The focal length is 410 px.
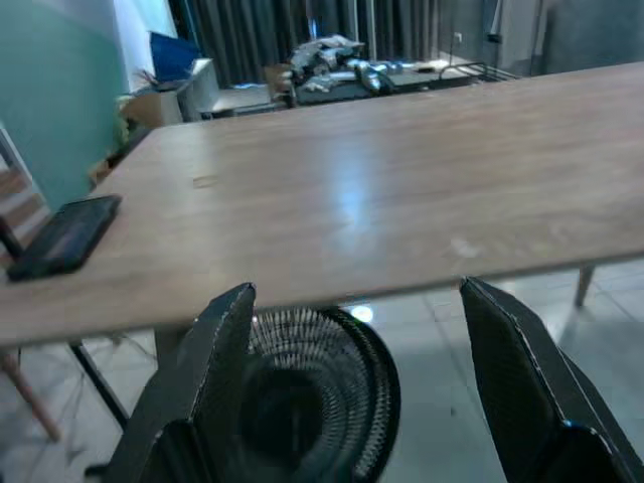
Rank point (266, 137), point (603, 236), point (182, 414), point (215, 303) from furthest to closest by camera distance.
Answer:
point (266, 137) > point (603, 236) > point (215, 303) > point (182, 414)

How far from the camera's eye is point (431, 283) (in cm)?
30.0

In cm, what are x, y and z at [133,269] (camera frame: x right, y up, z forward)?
(-17.2, -2.6, 36.4)

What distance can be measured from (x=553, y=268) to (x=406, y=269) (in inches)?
4.28

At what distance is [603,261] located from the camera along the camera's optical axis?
1.001 ft

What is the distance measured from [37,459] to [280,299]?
1115mm

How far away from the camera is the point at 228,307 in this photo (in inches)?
3.68

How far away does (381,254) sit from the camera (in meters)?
0.340

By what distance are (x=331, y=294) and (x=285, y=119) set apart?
62.9 centimetres

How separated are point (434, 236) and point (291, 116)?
0.599 metres

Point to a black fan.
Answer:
(313, 401)

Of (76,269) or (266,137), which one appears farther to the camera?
(266,137)

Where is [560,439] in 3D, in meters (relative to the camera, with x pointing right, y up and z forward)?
(0.038, -0.032, 0.066)

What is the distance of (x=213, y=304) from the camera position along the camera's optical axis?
97 mm

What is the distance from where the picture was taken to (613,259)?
0.306 m

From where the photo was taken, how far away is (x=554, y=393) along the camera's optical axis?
69mm

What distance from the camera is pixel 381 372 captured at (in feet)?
1.961

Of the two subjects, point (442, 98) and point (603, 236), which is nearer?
point (603, 236)
